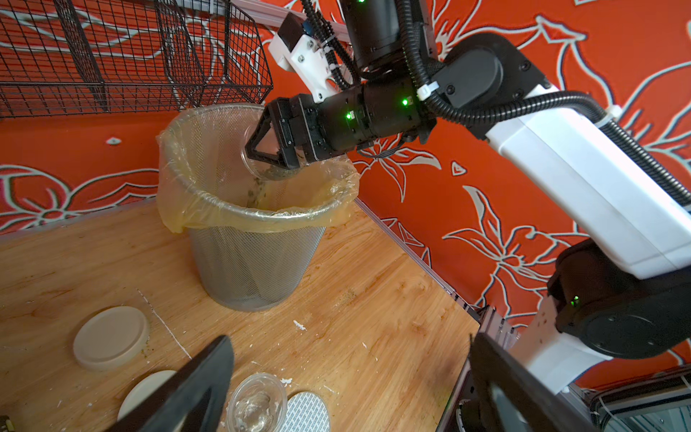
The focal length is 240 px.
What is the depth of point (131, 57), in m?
0.39
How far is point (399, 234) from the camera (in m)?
0.84
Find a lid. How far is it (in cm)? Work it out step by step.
Position in the image: (111, 338)
Edge pixels: (95, 316), (126, 361)
Span in pixels = √((126 - 95)² + (361 - 316)²) = 55 px
Actual span ≈ 8.9 cm
Depth = focal length × actual span / span in pixels = 240 × 8.9 / 55 = 38.8 cm
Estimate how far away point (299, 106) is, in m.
0.25
